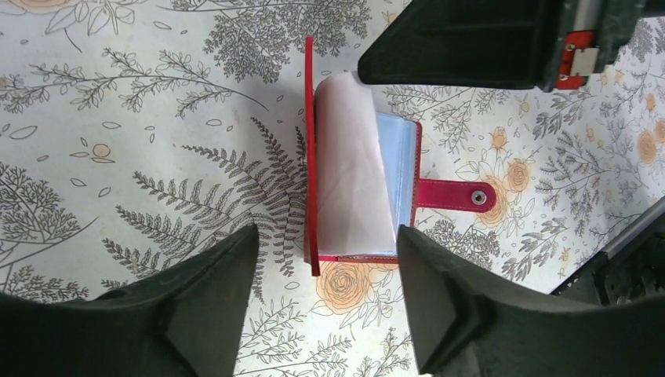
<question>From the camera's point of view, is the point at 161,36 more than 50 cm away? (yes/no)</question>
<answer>No.</answer>
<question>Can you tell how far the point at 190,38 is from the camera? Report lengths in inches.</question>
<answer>7.6 in from the camera.</answer>
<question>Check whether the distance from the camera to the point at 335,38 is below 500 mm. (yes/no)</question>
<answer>Yes.</answer>
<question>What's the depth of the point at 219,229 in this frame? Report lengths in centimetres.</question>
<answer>Maybe 19.5 cm.</answer>
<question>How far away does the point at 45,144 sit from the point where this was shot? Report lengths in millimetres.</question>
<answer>Looks like 163 mm.</answer>
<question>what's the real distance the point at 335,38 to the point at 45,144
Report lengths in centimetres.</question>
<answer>They're about 17.7 cm apart.</answer>
